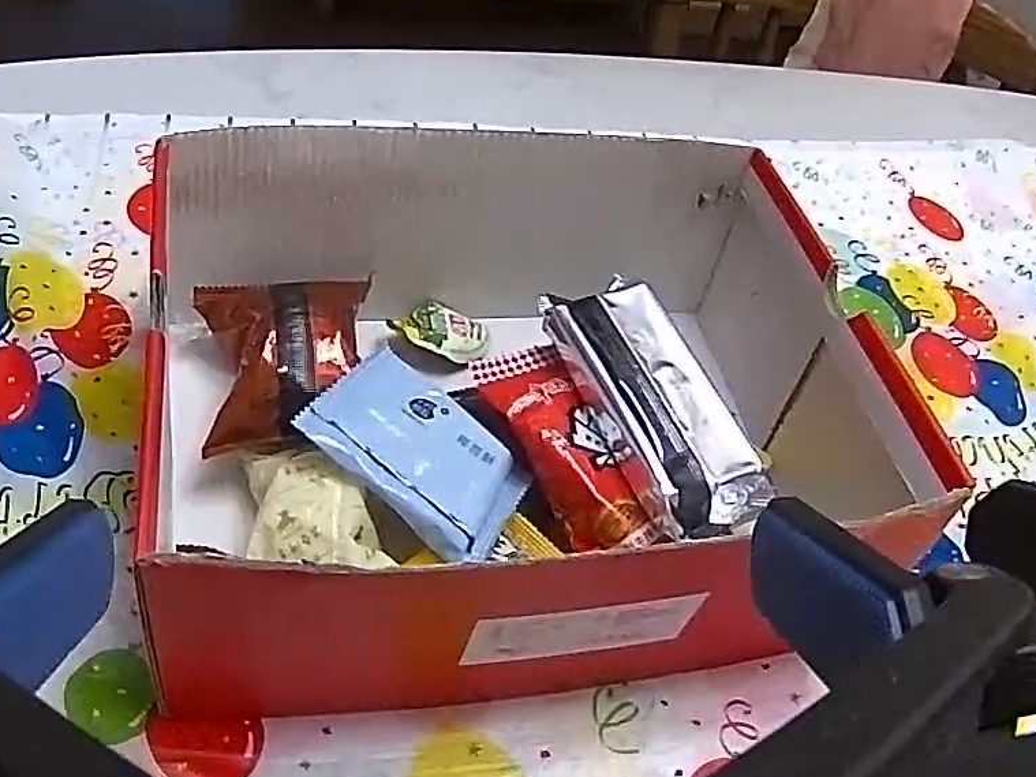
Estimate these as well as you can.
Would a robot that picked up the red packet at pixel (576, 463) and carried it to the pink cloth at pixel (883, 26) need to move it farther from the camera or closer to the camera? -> farther
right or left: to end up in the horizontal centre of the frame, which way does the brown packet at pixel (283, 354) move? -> right
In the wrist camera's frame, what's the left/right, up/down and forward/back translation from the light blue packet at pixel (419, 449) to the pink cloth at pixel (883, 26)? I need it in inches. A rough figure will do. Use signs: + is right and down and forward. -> 18, -12, 23
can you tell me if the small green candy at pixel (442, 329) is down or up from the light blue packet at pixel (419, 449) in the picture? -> up
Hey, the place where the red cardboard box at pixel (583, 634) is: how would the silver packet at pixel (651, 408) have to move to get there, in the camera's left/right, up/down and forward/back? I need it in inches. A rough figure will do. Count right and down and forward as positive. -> -1, 3, -2
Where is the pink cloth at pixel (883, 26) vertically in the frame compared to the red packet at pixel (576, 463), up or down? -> up
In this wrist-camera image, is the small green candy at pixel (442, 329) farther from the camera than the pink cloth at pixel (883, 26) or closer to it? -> closer
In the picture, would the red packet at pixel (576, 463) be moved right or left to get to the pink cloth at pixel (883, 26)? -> right
